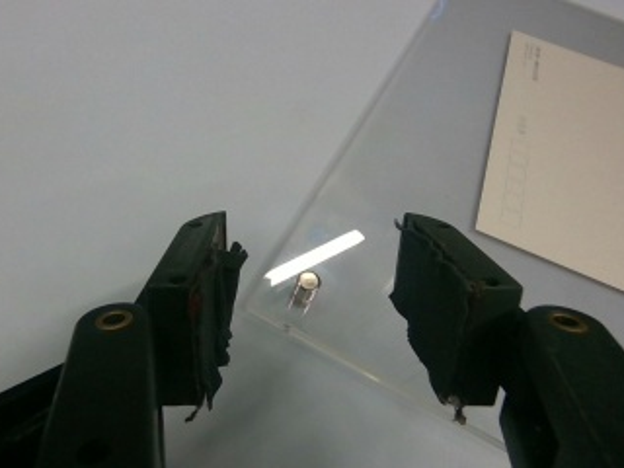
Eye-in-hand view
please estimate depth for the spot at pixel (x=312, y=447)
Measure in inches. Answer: The range from the camera to the spot at pixel (x=312, y=447) is 5 in.
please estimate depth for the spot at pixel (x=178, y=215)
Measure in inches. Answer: The range from the camera to the spot at pixel (x=178, y=215) is 6 in.
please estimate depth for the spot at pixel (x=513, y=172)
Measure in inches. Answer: The range from the camera to the spot at pixel (x=513, y=172) is 8 in.
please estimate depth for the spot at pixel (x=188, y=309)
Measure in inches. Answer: The range from the camera to the spot at pixel (x=188, y=309) is 3 in.
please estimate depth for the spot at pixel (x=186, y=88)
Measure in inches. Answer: The range from the camera to the spot at pixel (x=186, y=88) is 8 in.
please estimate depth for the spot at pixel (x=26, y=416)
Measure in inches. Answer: The range from the camera to the spot at pixel (x=26, y=416) is 2 in.
